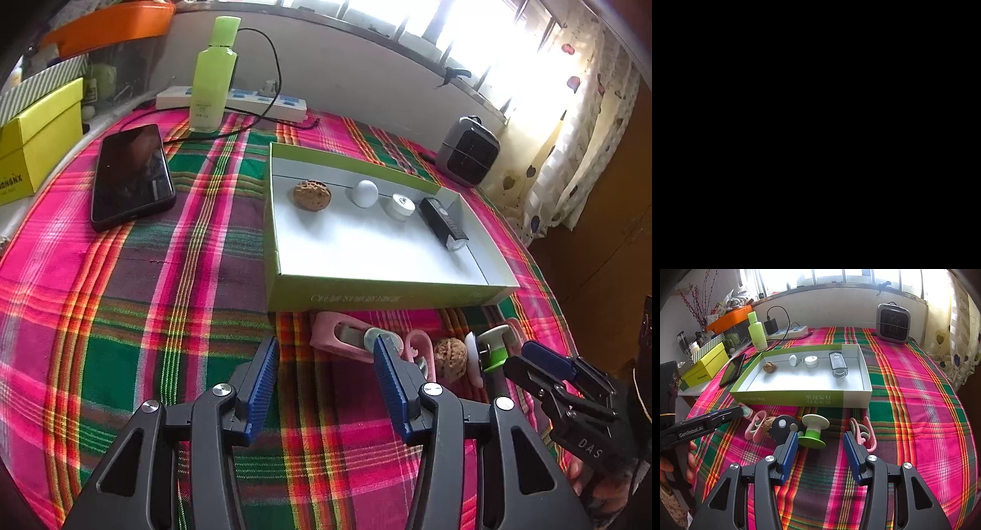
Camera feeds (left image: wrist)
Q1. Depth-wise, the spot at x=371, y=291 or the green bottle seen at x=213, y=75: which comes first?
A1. the spot at x=371, y=291

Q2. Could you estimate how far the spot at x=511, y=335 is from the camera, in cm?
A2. 18.1cm

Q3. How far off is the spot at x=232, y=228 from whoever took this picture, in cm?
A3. 16.9cm

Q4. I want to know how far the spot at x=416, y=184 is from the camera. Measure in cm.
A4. 25.8cm

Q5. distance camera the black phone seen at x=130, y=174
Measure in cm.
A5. 15.4cm

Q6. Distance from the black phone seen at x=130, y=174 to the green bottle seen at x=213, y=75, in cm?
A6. 15.1cm

